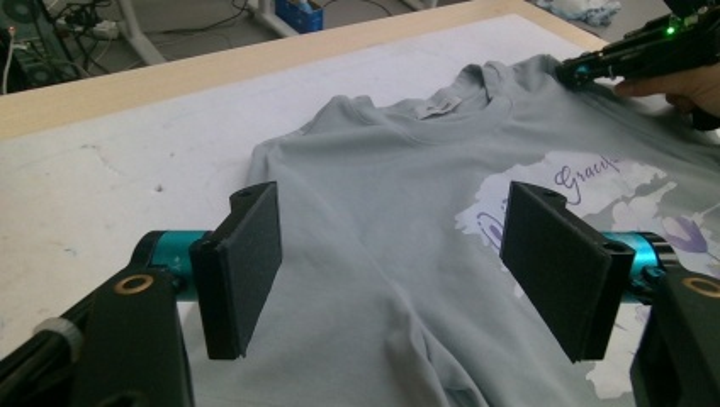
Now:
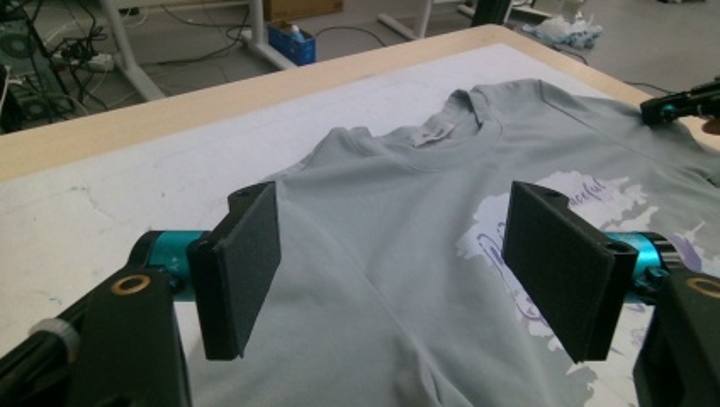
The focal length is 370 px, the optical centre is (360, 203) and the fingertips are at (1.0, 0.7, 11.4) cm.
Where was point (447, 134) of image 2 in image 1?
[453, 108]
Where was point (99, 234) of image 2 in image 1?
[110, 190]
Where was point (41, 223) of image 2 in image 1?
[54, 177]
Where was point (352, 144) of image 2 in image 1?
[353, 113]
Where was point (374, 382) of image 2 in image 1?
[366, 341]
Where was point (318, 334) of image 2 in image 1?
[312, 294]
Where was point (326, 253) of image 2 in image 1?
[322, 217]
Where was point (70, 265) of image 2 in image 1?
[83, 219]
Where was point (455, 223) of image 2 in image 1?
[456, 195]
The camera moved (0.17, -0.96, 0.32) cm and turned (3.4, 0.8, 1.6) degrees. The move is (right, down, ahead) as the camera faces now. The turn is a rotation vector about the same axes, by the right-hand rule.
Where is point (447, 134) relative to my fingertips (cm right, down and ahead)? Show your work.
In image 1: (453, 108)
Lens distortion: small
With the camera's turn undone = (453, 108) rotated by (-3.4, -0.8, -1.6) degrees = (444, 129)
Parallax in y = 129 - 134 = -5 px, too small to triangulate
Depth ≈ 35.8 cm
Right of the camera = (x - centre x) · depth / focal length = (447 - 360) · 35.8 / 370 = 8.4 cm
Down from the camera = (y - centre y) · depth / focal length = (134 - 203) · 35.8 / 370 = -6.7 cm
Offset = (right, down, depth) - fingertips = (8.4, -6.7, 35.8) - (1.0, 0.7, 11.4) = (7.4, -7.4, 24.4) cm
Between the fingers? no
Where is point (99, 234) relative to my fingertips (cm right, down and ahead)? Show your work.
In image 1: (110, 190)
Lens distortion: small, but the shift is too small to rely on once the turn is undone
Depth ≈ 23.0 cm
Right of the camera ≈ -16.4 cm
Down from the camera ≈ 2.0 cm
Offset = (right, down, depth) - fingertips = (-16.4, 2.0, 23.0) - (1.0, 0.7, 11.4) = (-17.4, 1.3, 11.6) cm
Between the fingers? no
